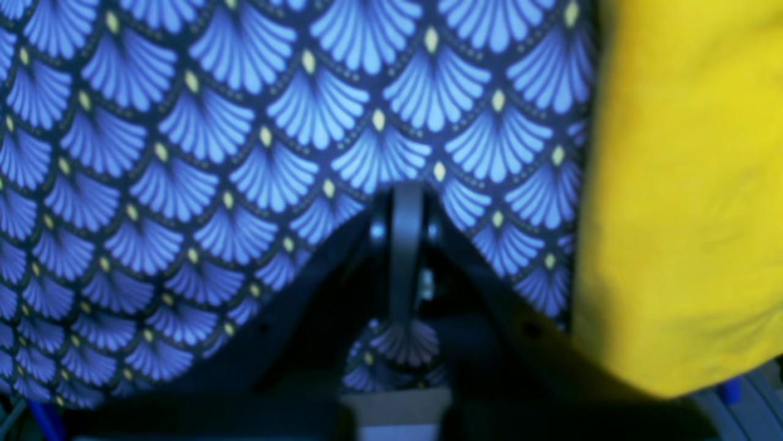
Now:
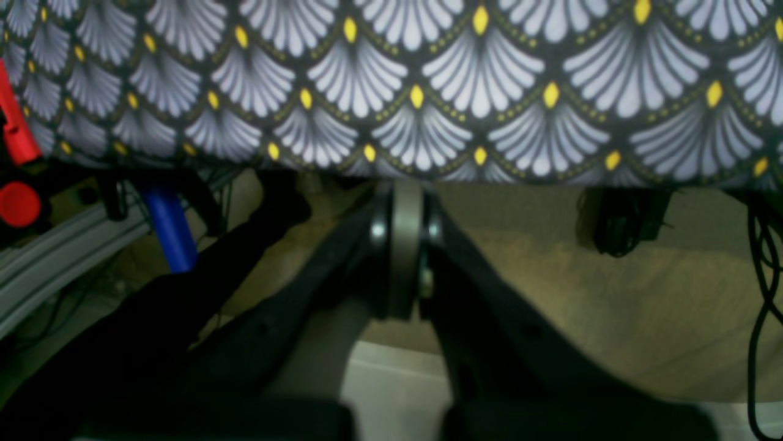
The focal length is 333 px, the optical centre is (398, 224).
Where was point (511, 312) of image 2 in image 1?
on the gripper
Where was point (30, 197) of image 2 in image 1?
out of view
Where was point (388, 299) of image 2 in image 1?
on the gripper
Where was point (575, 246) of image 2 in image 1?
hidden
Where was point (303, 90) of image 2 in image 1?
[62, 371]
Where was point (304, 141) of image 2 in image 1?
[74, 397]
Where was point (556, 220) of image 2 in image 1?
hidden
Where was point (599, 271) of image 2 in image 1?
hidden
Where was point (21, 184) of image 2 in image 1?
out of view
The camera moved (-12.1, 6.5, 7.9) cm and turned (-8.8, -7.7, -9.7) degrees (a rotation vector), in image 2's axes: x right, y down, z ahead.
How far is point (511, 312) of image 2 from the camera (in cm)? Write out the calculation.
Match in image 1: it moves with the camera, so can't triangulate
Depth ≈ 6.7 cm
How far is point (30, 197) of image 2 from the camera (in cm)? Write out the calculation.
Match in image 1: out of view, so can't triangulate
Depth ≈ 17.5 cm
